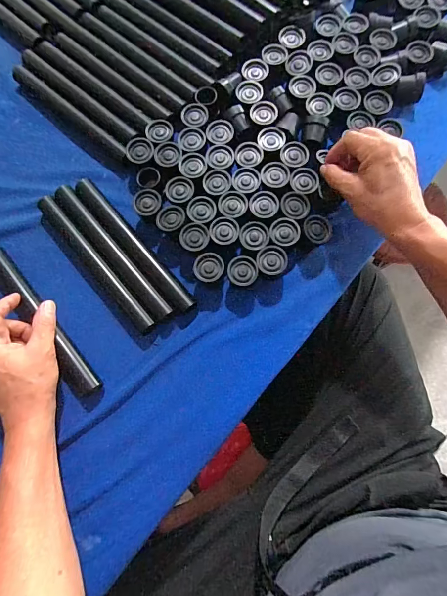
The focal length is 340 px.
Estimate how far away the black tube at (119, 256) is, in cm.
42.4
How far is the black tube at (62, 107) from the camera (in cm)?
46.6
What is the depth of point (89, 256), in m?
0.406
